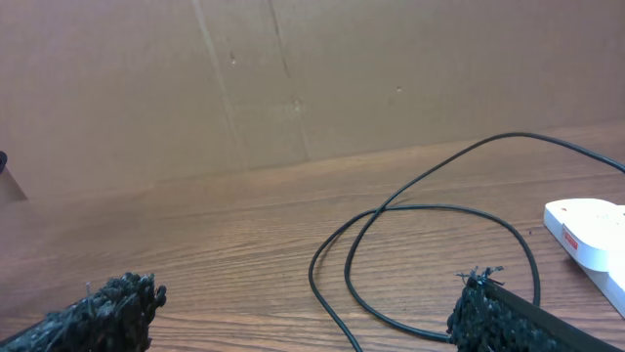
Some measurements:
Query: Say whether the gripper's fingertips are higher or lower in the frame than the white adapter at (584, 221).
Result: Lower
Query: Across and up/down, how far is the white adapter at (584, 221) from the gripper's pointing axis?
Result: Right by 25.2 cm; down by 8.8 cm
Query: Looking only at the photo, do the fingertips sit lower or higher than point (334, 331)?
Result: Higher
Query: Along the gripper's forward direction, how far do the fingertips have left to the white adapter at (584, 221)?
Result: 17.5 cm
